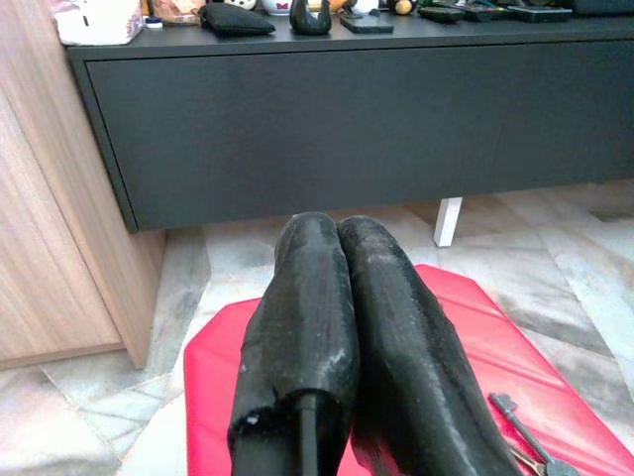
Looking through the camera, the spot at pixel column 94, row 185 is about 659mm away.
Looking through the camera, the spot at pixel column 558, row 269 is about 1036mm away.
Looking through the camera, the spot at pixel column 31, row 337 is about 691mm away.
